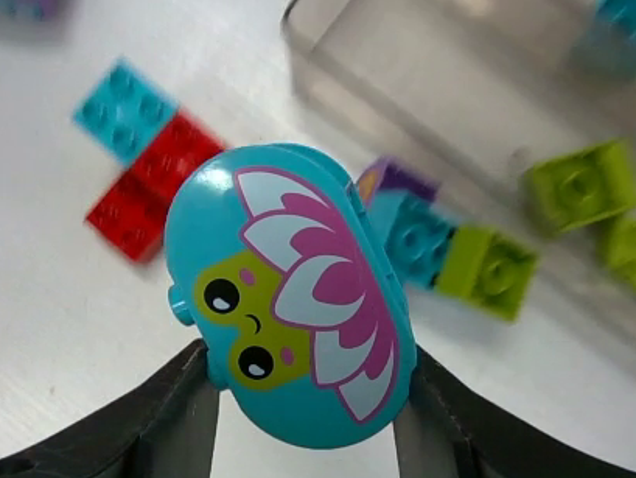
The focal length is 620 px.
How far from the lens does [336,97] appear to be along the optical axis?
0.291 meters

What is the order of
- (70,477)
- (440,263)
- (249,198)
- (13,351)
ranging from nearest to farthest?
(70,477)
(249,198)
(440,263)
(13,351)

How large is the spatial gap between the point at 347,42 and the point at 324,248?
7.98 inches

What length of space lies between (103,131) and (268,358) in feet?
0.486

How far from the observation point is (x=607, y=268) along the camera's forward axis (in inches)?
10.81

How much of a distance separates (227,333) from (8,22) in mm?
250

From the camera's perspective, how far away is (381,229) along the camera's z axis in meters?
0.240

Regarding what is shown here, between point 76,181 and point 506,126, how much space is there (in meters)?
0.202

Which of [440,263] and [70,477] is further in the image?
[440,263]

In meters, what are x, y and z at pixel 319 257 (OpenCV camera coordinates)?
(0.000, 0.004, 0.114)

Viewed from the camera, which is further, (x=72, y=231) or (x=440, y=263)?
(x=72, y=231)

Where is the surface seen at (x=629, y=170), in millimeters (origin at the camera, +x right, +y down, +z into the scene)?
(132, -29, 264)

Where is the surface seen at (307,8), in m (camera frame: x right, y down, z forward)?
(-0.005, -0.097, 0.262)

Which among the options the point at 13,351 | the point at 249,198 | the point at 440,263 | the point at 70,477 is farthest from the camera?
the point at 13,351

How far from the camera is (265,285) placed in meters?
0.116

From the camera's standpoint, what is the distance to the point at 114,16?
29.4 cm

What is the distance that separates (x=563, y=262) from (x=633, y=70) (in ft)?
0.303

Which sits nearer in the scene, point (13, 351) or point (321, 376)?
point (321, 376)

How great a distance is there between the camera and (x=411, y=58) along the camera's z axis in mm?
292

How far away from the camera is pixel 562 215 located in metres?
0.271

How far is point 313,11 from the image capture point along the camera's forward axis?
0.910ft

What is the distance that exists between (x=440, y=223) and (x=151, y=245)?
0.410 feet

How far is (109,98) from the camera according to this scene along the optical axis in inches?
9.09
